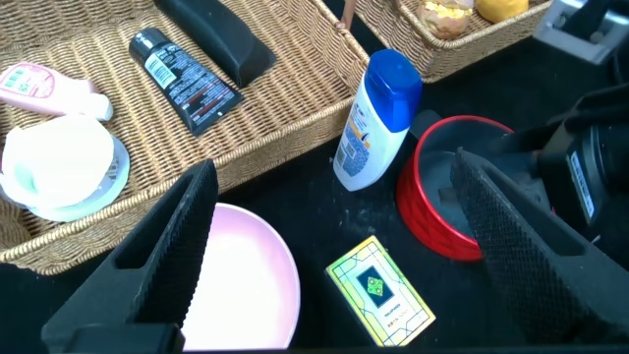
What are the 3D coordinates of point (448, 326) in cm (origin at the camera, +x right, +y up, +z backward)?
(13.8, -14.9, -31.0)

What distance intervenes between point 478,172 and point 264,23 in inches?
16.95

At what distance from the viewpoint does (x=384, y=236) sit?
0.345 m

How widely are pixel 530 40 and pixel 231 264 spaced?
1.851ft

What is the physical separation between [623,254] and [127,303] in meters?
0.497

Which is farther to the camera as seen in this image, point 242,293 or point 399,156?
point 399,156

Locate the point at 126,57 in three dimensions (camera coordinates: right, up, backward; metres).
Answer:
(-0.234, 0.152, -0.405)

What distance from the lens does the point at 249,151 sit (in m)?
0.302

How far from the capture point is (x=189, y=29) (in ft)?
1.321

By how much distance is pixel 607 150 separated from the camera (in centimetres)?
18.8

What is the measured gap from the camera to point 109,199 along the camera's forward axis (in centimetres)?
31.9

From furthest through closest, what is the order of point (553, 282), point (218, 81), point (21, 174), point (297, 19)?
point (297, 19), point (218, 81), point (21, 174), point (553, 282)

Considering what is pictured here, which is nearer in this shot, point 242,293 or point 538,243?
point 538,243

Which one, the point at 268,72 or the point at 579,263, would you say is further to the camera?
the point at 268,72

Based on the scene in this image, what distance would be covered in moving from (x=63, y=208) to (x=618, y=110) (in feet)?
1.402

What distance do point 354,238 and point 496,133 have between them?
7.63 inches

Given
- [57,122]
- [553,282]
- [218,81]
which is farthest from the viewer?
[218,81]

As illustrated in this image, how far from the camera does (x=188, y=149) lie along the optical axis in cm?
36.1

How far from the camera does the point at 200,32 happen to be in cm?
39.4

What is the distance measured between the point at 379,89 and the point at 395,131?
36 millimetres

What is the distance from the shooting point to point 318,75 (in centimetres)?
42.5

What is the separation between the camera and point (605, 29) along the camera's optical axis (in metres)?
0.164

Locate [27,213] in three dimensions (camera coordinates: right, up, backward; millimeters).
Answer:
(-275, -37, -308)
